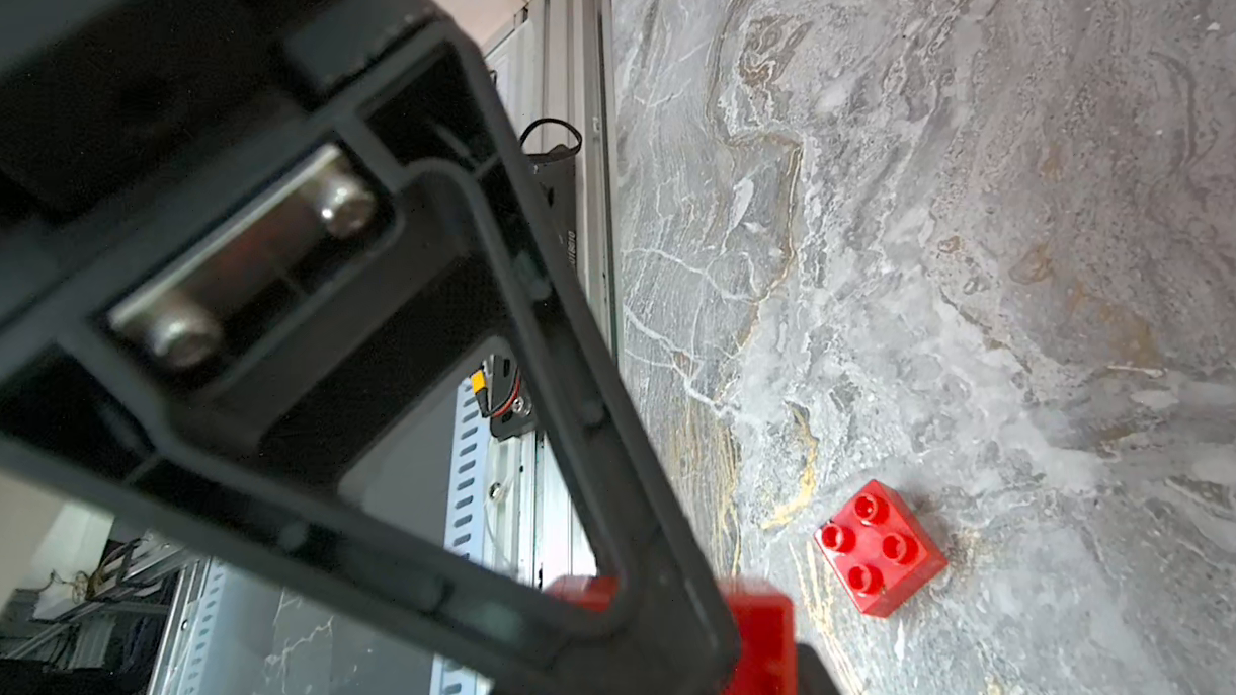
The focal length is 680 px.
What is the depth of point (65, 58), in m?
0.061
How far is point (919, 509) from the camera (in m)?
0.252
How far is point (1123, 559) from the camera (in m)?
0.208
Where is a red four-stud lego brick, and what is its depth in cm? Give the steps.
Pixel: (883, 554)
Edges: (841, 580), (915, 518)
Size in pixels = sqrt((915 - 841)^2 + (580 - 518)^2) = 97 px
Physical size ≈ 3.3 cm
Distance from the camera = focal length * physical size / size in pixels = 680 * 3.3 / 97 = 23.1 cm
